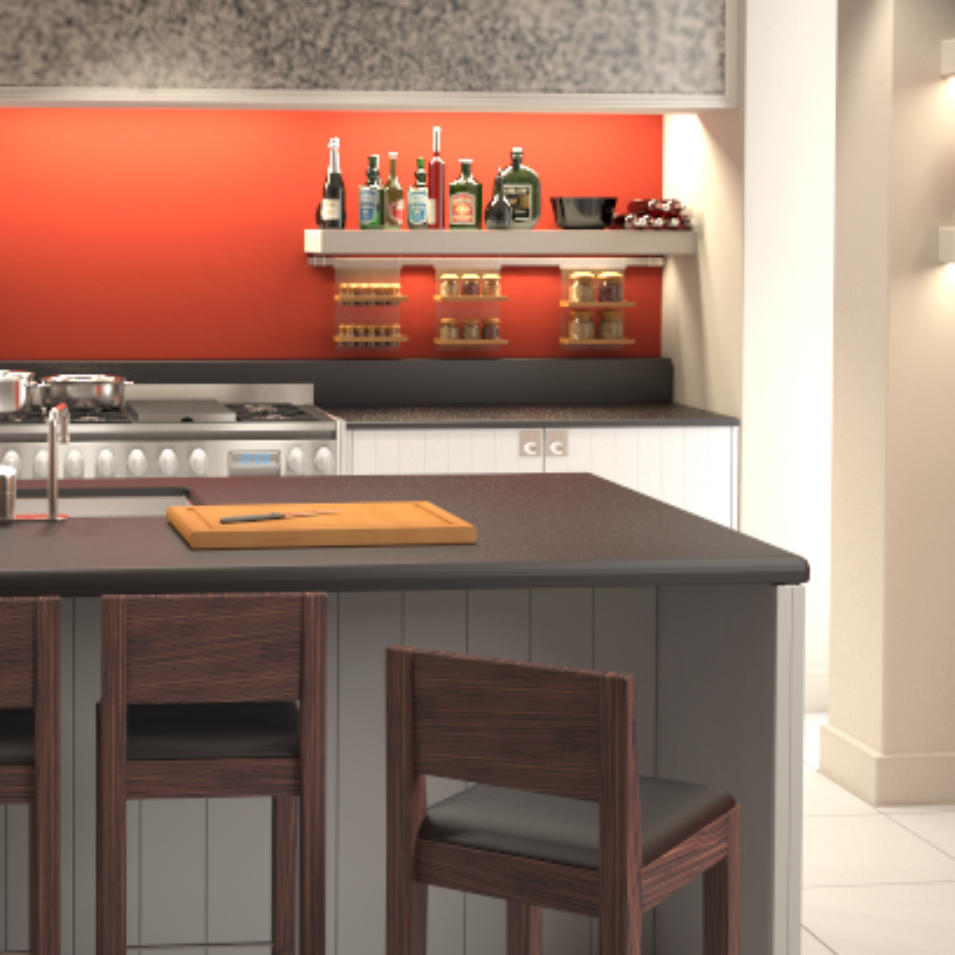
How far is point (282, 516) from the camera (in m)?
4.175
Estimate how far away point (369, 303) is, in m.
7.562
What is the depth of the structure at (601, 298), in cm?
773.7
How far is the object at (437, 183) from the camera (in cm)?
750.2
